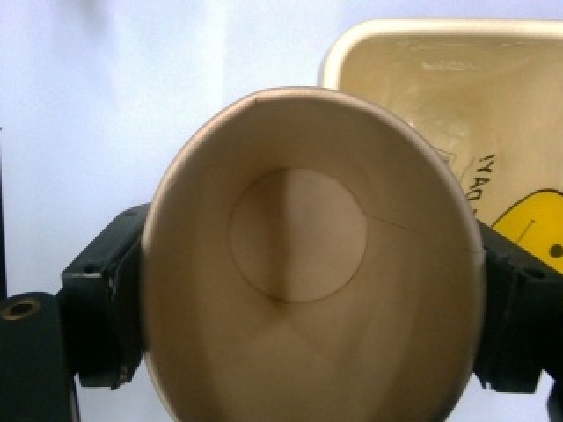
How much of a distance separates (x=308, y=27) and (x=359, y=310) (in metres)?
0.281

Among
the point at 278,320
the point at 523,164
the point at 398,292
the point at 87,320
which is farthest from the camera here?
the point at 523,164

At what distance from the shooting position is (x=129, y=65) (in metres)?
0.321

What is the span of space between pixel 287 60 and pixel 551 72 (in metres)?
0.186

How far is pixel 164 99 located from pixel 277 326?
0.258 meters

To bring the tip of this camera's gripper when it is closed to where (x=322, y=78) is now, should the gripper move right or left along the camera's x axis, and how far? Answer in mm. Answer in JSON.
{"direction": "right", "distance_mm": 20}

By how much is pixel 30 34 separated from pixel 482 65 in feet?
1.151

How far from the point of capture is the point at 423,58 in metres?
0.220

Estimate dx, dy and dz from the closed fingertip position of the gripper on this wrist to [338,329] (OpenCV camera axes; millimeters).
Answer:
(17, 29, 4)

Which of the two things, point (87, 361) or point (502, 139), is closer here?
point (87, 361)

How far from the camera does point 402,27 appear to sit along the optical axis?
0.191 meters

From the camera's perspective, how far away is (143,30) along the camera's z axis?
0.319m

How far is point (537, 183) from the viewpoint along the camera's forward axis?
0.855 ft

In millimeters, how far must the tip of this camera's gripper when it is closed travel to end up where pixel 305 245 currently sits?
40

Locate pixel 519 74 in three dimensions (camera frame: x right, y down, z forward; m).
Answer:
(0.144, -0.083, 0.241)

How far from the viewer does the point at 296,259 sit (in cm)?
15.3

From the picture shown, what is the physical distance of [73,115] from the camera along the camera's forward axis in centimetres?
32.1

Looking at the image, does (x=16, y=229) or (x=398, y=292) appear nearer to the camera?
(x=398, y=292)

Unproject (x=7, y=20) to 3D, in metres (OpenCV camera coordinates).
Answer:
(-0.236, -0.165, 0.311)

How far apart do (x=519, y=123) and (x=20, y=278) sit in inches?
16.65

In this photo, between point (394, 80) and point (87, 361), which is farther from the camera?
point (394, 80)

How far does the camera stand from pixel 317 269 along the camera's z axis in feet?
0.500

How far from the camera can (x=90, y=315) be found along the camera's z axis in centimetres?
6.5

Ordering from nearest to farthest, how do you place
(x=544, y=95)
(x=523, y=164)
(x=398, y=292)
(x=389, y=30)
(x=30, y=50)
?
(x=398, y=292) → (x=389, y=30) → (x=544, y=95) → (x=523, y=164) → (x=30, y=50)

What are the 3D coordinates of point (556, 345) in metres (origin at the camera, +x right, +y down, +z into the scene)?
(0.048, 0.024, 0.071)

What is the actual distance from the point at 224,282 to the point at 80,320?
59 mm

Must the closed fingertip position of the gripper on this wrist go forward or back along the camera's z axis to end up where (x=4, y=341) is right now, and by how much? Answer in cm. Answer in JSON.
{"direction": "back", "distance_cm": 5.8}
